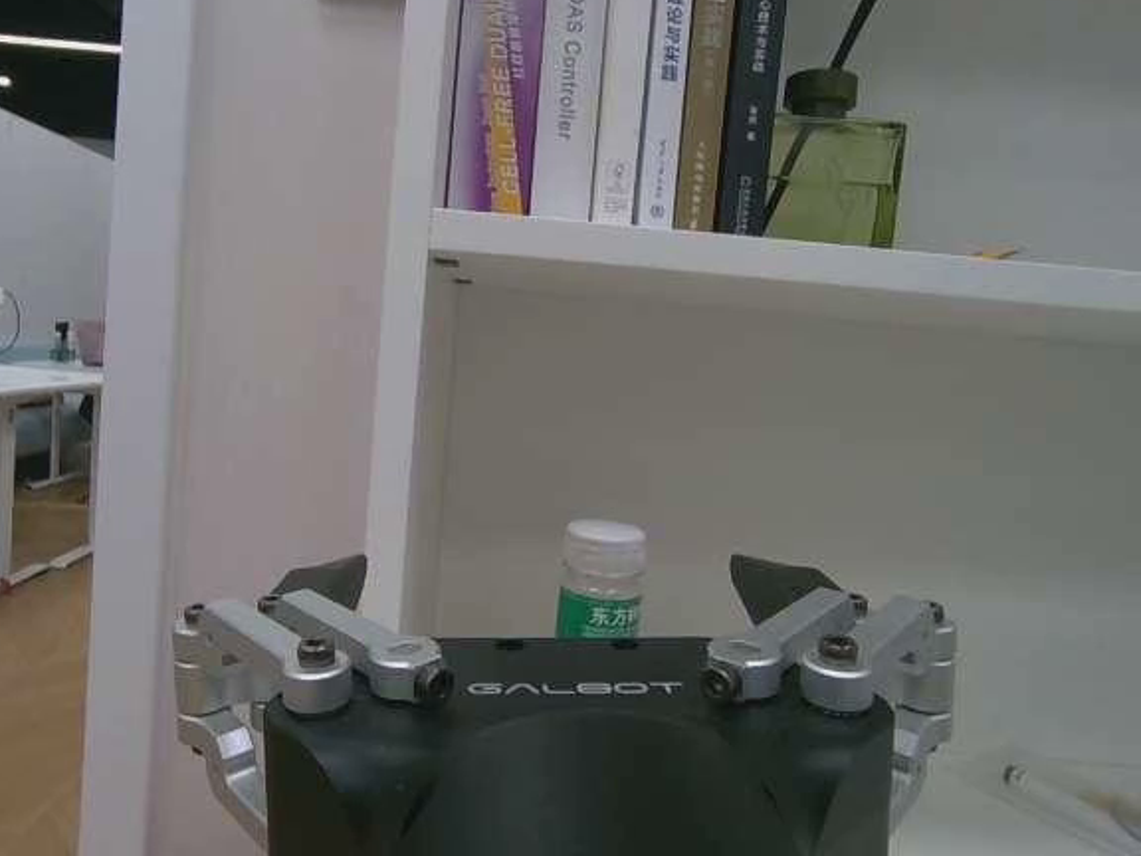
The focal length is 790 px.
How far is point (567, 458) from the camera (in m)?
0.583
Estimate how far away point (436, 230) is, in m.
0.338
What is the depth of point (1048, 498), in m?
0.589
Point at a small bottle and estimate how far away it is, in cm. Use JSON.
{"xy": [607, 557], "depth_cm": 36.7}
